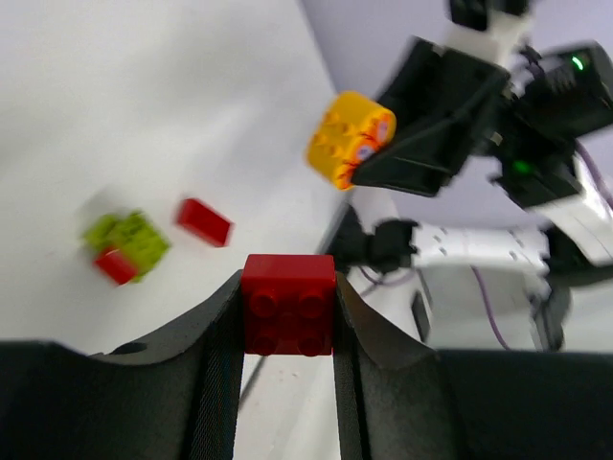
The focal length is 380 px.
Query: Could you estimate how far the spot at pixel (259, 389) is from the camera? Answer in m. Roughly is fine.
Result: I'd say 0.50 m.
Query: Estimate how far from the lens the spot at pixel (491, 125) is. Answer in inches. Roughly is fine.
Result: 11 in from the camera.
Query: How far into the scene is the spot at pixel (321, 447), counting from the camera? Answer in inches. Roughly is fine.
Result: I'd say 24 in.
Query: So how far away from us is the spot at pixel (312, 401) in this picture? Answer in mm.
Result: 608 mm, roughly.
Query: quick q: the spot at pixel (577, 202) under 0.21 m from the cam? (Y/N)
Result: N.
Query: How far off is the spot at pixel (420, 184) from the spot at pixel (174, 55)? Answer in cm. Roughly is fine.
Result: Estimated: 32 cm.
